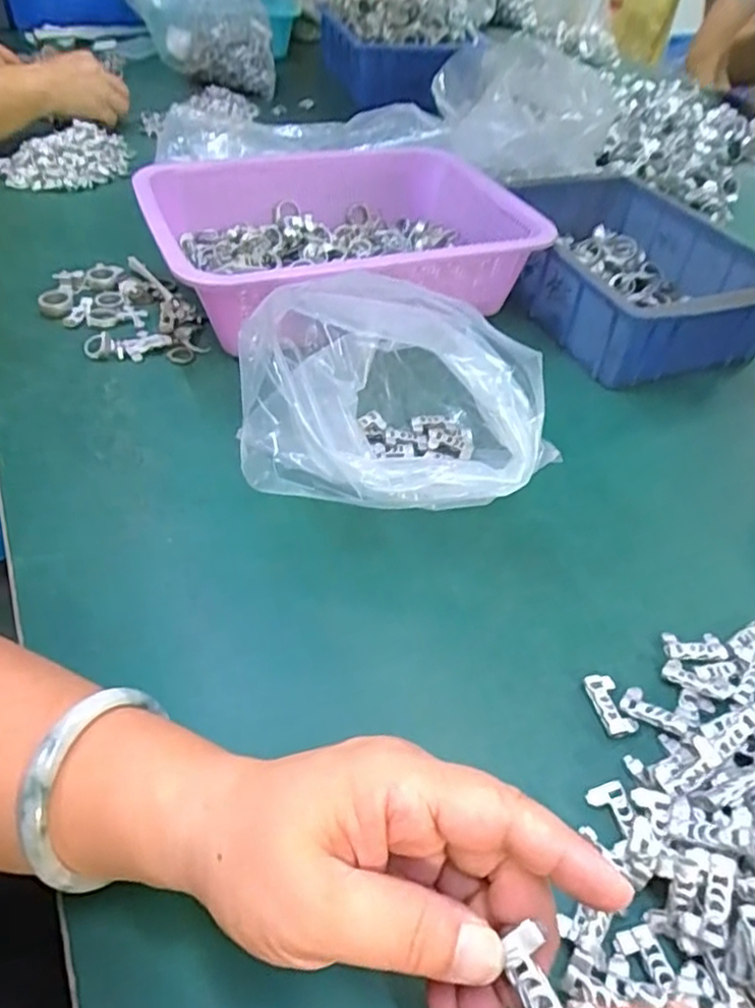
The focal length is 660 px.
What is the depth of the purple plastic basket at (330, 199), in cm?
56.6
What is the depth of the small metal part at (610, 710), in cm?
31.8
